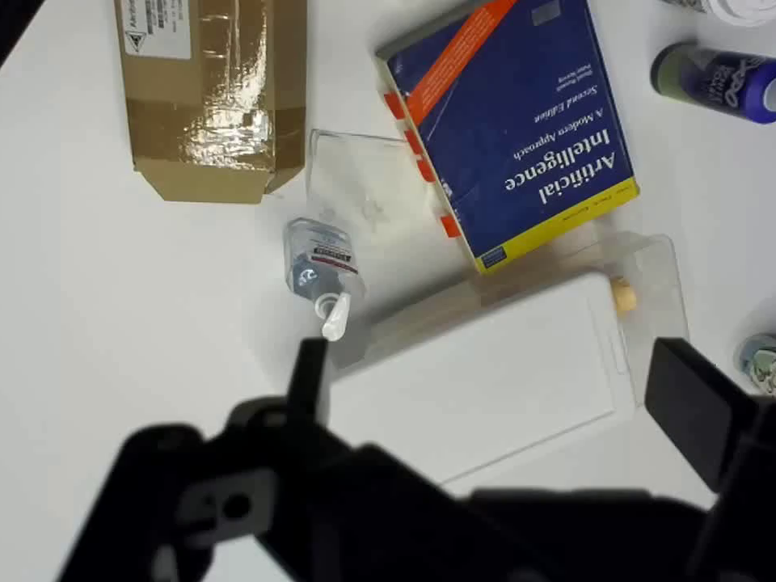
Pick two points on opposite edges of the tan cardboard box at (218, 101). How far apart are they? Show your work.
True size ≈ 14.5 cm
Edge pixels: (126, 101), (305, 101)
Size in pixels = 305 - 126 = 179 px
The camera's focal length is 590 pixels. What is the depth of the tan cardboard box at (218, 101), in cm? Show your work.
Distance = focal length × true size / size in pixels = 590 × 14.5 / 179 = 47.8 cm
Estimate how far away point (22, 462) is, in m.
0.693
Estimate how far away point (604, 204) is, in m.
0.593
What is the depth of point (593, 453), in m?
0.779
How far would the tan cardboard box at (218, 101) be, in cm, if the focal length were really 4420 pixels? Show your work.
Distance = focal length × true size / size in pixels = 4420 × 14.5 / 179 = 358.0 cm
